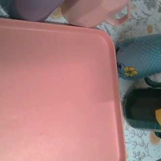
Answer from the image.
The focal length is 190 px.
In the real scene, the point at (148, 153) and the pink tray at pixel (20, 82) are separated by 0.31 metres, point to point.
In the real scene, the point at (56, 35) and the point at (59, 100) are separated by 0.11 metres, point to point.
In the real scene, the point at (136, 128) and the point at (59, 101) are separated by 0.17 metres, point to point.
